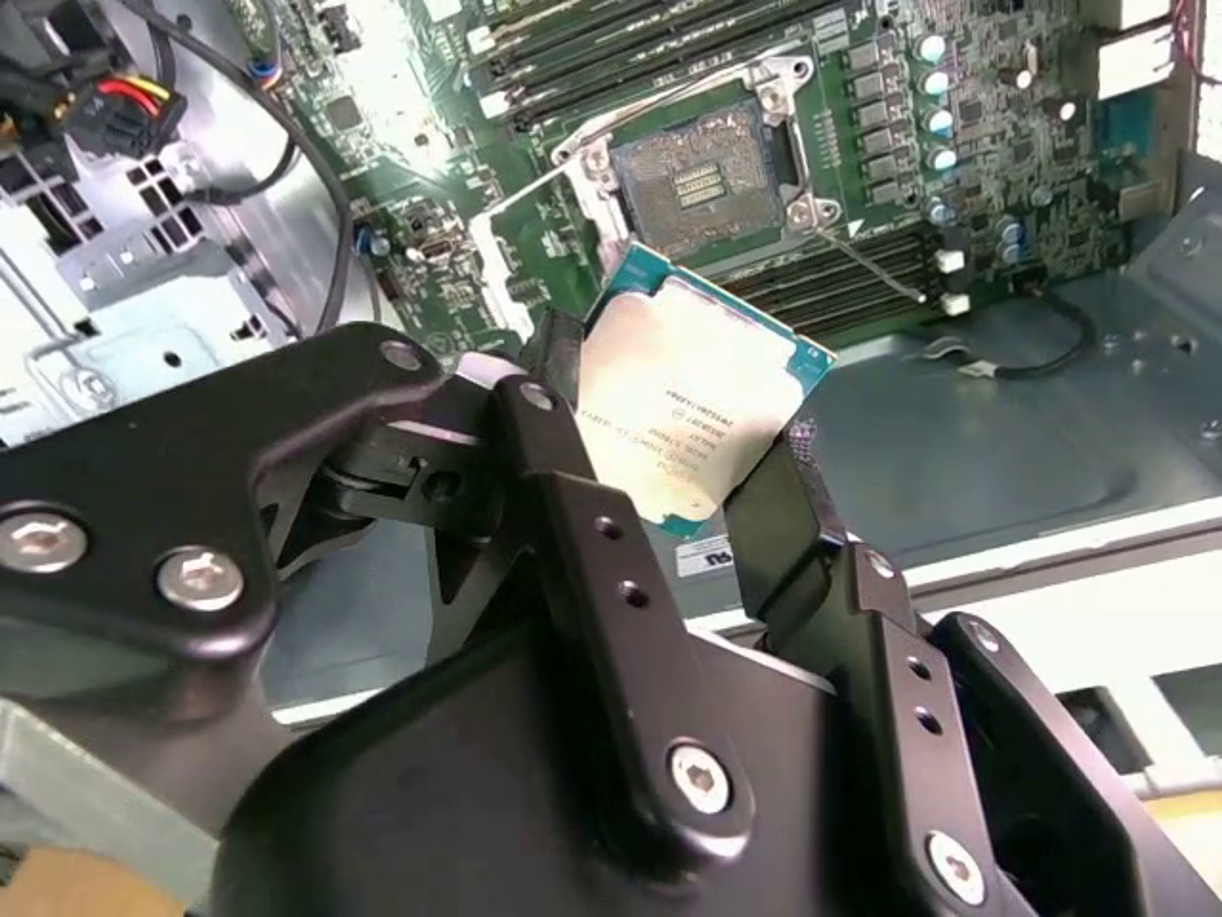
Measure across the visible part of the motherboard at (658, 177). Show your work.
Physical size ≈ 30.8 cm
Edges: (342, 177), (1146, 177)
Apparent size = 1146 - 342 = 804 px
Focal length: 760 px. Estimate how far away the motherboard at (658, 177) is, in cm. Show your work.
Depth = focal length * physical size / apparent size = 760 * 30.8 / 804 = 29.1 cm
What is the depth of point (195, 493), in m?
0.068
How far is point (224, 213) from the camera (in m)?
0.326
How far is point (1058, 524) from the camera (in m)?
0.224
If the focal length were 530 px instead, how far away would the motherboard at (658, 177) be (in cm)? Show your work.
Depth = focal length * physical size / apparent size = 530 * 30.8 / 804 = 20.3 cm
